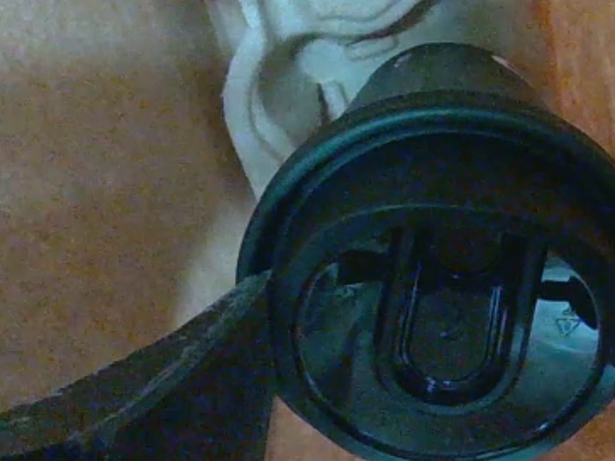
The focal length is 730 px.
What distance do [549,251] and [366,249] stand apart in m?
0.033

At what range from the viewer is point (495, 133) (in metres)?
0.129

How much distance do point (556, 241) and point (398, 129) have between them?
3.5cm

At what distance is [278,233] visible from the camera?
0.141m

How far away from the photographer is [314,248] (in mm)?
126

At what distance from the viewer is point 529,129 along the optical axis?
0.127 meters

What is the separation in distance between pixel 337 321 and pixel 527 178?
4.3 centimetres

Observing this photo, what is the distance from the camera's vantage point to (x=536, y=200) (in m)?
0.121

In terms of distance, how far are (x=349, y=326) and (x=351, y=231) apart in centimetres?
2.1

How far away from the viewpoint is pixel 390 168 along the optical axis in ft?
0.419

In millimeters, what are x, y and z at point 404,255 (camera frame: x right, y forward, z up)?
(17, 128, -4)

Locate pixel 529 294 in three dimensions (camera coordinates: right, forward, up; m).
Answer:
(0.040, 0.128, -0.012)

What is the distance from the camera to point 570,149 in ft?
0.414

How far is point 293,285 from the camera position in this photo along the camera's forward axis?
130mm

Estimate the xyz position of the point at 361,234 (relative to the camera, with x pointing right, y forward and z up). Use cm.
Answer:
(0.9, 12.4, -0.1)

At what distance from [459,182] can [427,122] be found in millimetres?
15

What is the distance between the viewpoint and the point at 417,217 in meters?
0.119
